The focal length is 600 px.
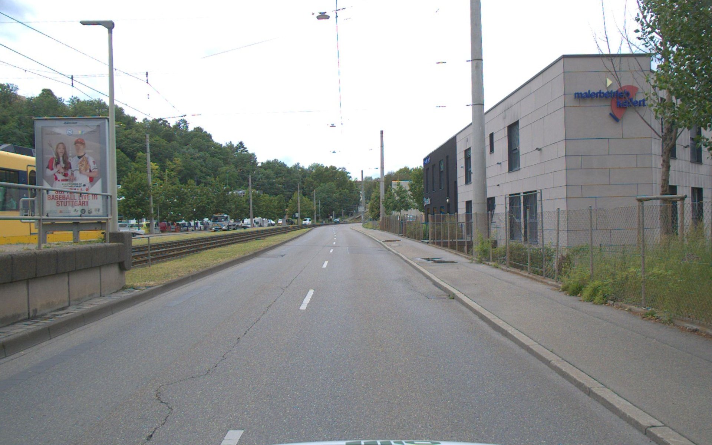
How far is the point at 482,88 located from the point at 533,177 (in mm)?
5121

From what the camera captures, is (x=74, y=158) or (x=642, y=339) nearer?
(x=642, y=339)

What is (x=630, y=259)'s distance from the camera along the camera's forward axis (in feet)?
33.7

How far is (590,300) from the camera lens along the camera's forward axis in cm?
1071

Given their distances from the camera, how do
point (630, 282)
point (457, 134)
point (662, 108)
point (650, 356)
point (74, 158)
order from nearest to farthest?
1. point (650, 356)
2. point (662, 108)
3. point (630, 282)
4. point (74, 158)
5. point (457, 134)

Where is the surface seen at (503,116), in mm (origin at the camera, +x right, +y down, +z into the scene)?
(7593, -5222, 32166)

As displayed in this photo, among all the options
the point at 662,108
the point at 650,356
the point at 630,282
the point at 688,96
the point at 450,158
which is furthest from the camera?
the point at 450,158

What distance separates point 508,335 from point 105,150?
8483mm

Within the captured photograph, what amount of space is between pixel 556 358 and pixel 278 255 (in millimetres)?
20095

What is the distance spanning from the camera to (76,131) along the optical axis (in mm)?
11887

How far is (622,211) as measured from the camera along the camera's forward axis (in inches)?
926

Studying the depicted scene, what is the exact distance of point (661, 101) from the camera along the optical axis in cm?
822

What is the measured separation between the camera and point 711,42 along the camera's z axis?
23.2 ft

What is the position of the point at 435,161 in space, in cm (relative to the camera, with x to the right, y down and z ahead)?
(675, -498, 5458)

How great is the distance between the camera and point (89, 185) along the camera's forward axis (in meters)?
11.9

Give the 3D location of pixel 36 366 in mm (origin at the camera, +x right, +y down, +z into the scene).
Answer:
(-3493, 1508, 6431)

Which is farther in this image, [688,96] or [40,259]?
[40,259]

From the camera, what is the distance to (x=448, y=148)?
4824cm

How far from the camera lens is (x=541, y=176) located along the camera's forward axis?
2639 centimetres

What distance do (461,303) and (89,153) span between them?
785cm

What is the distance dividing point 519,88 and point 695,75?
22.7m

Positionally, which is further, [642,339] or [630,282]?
[630,282]

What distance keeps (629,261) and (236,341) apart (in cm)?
684
